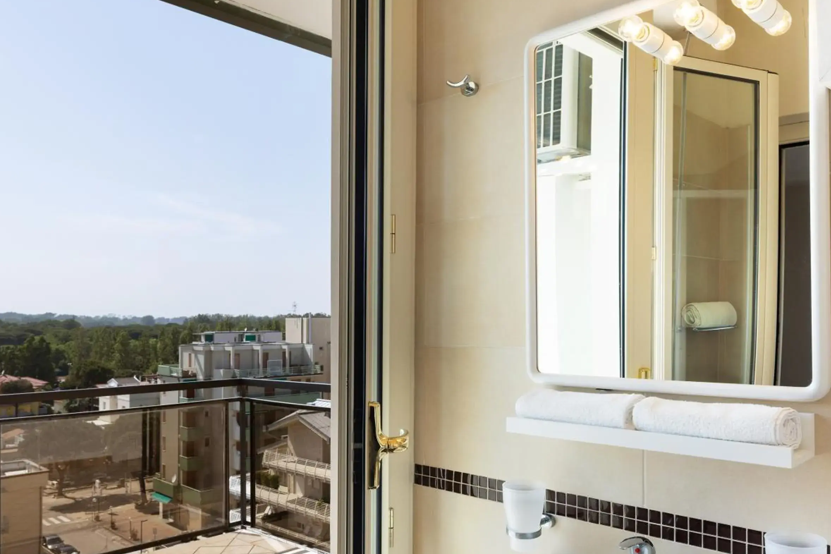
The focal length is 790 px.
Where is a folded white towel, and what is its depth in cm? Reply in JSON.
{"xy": [718, 420], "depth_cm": 111.9}
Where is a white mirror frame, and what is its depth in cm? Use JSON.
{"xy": [816, 195], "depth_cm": 111.7}
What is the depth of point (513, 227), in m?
1.52
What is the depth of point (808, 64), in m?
1.13
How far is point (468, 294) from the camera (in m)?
1.59
